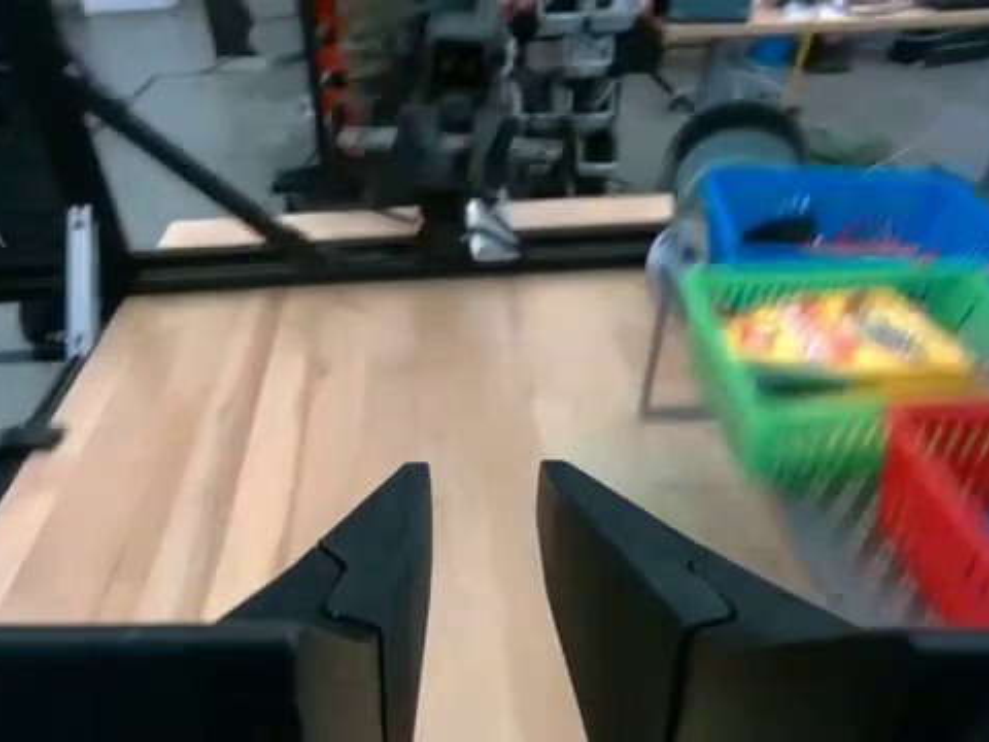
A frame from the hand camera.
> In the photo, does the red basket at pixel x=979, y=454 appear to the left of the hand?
no
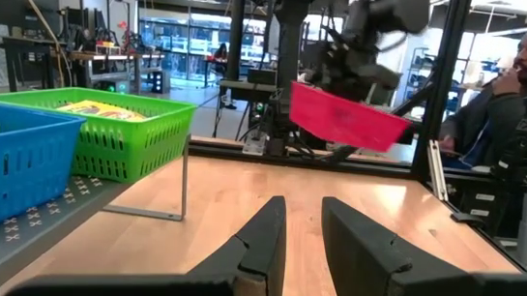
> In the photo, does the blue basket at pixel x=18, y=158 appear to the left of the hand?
yes
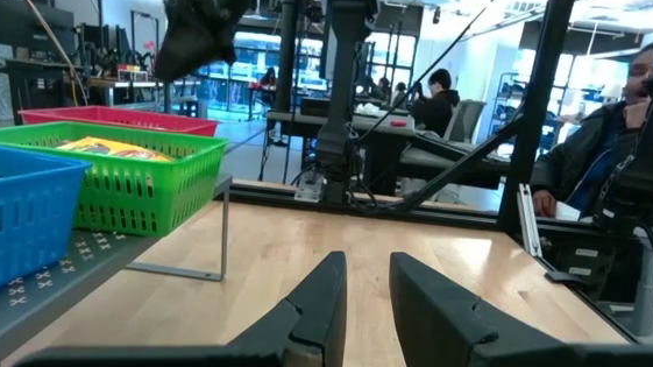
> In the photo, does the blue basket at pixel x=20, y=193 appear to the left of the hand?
yes
